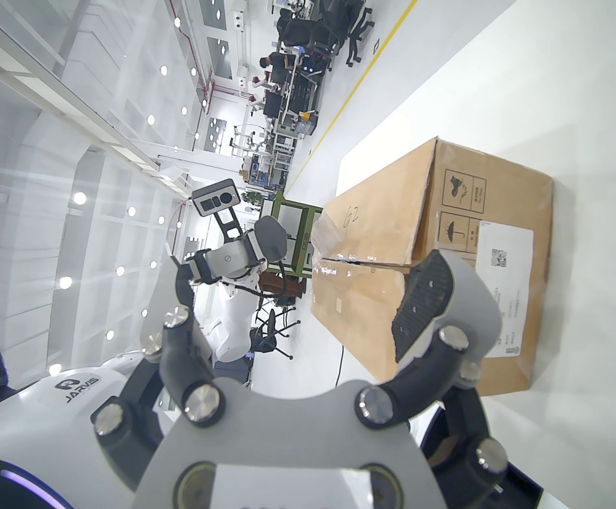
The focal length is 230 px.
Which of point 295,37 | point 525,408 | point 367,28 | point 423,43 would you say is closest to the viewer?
point 525,408

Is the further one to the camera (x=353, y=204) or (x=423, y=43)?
(x=423, y=43)

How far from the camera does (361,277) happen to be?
0.944ft

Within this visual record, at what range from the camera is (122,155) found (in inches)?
180.57

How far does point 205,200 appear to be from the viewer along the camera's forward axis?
33.2 cm

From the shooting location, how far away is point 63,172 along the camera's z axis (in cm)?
348.8

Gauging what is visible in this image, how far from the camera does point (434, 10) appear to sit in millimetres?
1534

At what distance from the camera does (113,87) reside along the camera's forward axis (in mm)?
3800

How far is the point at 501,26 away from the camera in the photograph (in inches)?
11.68

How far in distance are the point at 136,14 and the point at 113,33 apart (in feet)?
2.400

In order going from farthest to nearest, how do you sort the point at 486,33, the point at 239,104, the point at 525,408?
the point at 239,104 > the point at 486,33 > the point at 525,408

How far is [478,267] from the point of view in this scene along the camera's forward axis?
20.2 centimetres

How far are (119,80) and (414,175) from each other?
19.235ft

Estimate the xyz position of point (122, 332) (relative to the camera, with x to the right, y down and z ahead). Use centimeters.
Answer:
(-416.4, 194.3, 511.1)

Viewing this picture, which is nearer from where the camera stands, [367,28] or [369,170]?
[369,170]

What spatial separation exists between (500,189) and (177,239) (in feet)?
24.458

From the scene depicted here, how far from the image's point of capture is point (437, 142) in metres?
0.198

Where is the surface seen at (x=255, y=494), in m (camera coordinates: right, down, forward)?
(-0.010, 0.050, 0.044)

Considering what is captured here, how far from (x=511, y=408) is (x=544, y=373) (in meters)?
0.058

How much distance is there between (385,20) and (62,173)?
16.967 ft

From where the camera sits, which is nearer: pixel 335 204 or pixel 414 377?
pixel 414 377

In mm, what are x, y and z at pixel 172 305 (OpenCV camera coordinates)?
(-51, 22, 88)

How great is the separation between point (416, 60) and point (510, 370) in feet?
7.413
